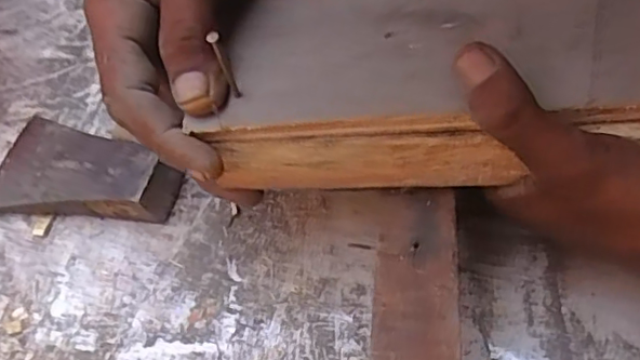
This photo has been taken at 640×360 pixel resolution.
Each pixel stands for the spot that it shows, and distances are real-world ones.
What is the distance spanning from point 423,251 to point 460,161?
0.046 m

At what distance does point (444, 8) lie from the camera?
26.9 centimetres

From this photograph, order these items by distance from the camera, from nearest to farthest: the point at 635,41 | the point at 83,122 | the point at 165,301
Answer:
the point at 635,41, the point at 165,301, the point at 83,122

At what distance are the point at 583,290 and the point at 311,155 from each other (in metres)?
0.173

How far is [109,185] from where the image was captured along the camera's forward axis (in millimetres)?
364

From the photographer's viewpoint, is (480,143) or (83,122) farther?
(83,122)

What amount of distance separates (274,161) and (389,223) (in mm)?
62

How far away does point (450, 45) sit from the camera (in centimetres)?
25.7

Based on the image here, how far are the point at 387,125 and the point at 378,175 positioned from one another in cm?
3.3

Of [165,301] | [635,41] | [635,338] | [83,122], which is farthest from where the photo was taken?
[83,122]

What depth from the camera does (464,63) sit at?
9.00 inches

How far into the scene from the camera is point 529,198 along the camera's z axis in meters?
0.254

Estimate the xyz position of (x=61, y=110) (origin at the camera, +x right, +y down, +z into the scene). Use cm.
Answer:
(-16.6, -4.3, 43.0)

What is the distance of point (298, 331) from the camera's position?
1.087ft

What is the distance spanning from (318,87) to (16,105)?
266mm

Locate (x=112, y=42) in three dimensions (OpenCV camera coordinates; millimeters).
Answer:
(-81, -54, 263)

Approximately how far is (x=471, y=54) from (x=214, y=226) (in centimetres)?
20.1

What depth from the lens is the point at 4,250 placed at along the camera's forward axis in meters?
0.384

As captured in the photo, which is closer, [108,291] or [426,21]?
[426,21]

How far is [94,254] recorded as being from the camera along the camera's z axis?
374 mm

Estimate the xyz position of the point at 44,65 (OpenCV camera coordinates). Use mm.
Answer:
(-183, -76, 452)

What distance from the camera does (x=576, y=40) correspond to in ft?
0.819

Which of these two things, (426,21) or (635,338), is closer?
(426,21)
